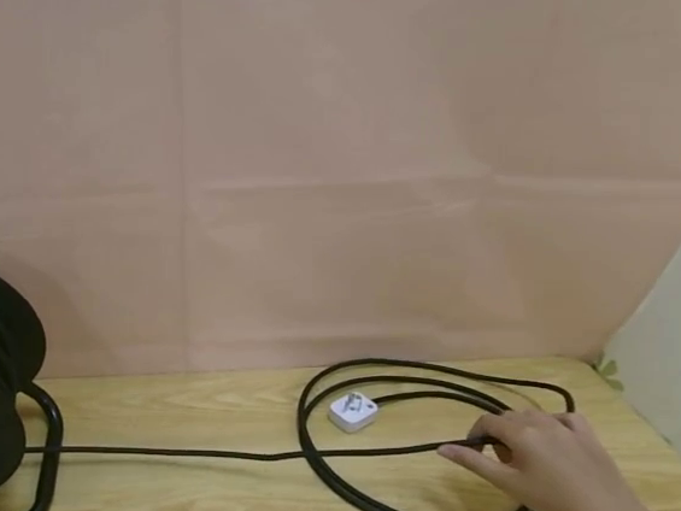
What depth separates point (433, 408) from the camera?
2.409ft

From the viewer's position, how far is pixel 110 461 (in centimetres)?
55.3

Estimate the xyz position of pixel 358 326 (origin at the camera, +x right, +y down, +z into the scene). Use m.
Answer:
(0.021, 0.097, 0.734)

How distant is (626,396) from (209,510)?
524 mm

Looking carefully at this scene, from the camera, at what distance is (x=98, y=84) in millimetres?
476

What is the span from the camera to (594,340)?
840mm

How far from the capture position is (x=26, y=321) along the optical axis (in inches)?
18.98

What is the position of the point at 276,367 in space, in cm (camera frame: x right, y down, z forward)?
(-7.9, 15.9, 74.1)

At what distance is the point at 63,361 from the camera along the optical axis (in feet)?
2.102

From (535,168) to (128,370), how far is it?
50.6 cm

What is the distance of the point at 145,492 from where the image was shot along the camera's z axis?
0.528 m

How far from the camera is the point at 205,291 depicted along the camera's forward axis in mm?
642

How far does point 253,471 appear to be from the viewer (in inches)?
22.76

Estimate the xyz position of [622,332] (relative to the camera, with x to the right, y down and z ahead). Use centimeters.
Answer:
(31.9, 10.6, 80.5)

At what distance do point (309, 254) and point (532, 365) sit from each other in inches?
13.92
